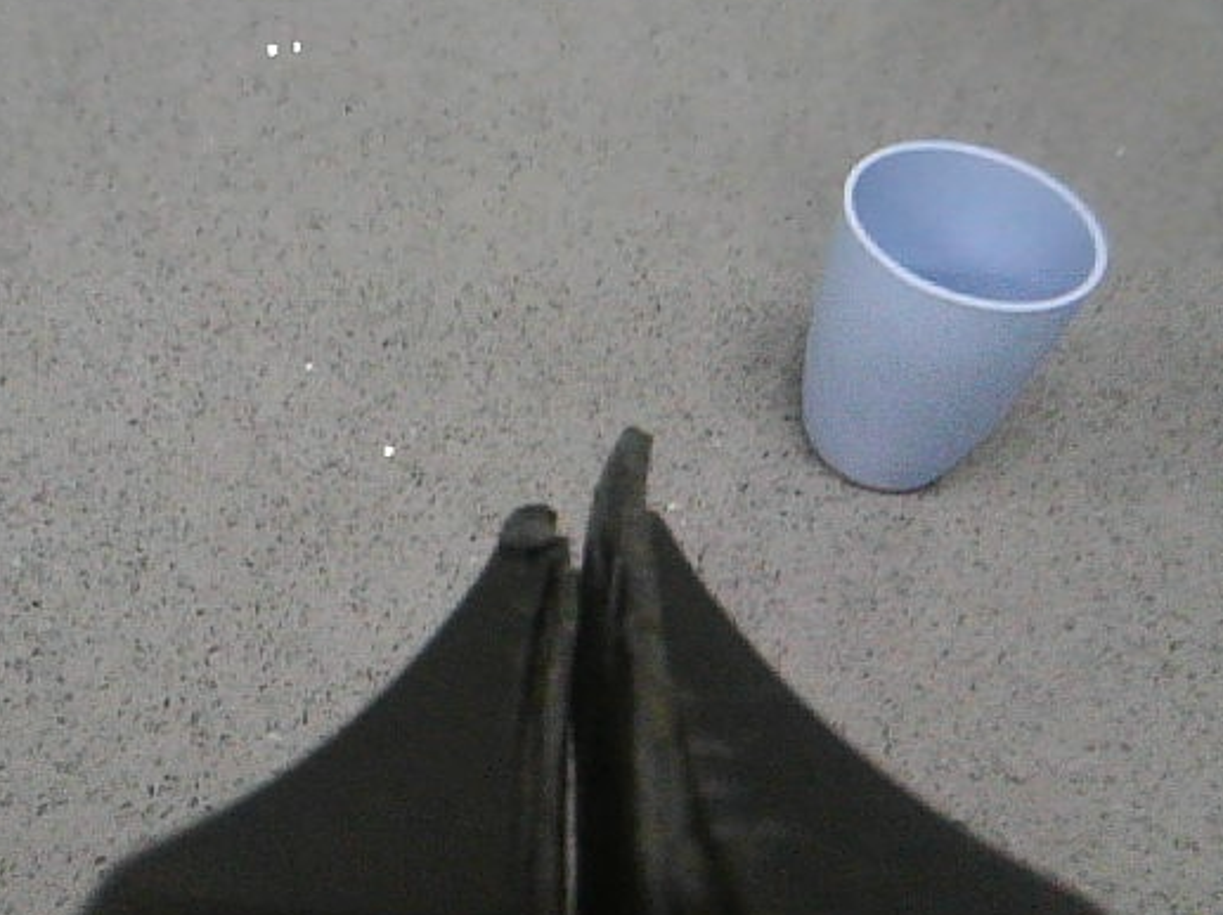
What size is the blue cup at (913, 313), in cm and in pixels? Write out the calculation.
Real size: about 11.7 cm
Edges: (817, 450), (1022, 160)
Size in pixels = sqrt((1022 - 817)^2 + (450 - 160)^2) = 355 px
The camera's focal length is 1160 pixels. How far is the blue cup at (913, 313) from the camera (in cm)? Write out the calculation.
Depth = focal length * real size / size in pixels = 1160 * 11.7 / 355 = 38.2 cm
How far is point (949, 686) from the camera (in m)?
0.355
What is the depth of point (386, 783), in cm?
6.9
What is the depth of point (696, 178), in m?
0.523
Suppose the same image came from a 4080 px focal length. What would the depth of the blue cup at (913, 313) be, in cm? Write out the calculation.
Depth = focal length * real size / size in pixels = 4080 * 11.7 / 355 = 134.5 cm
